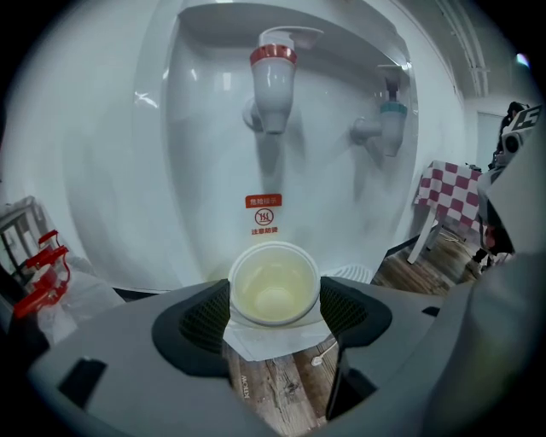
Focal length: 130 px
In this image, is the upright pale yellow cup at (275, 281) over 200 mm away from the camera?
no
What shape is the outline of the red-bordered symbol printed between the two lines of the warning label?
A circle
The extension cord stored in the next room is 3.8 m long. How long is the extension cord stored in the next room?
3.8 m
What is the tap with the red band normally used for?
It is normally used for dispensing hot water.
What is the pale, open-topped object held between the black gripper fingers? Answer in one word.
Cup
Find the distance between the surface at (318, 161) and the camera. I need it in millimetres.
approx. 104 mm
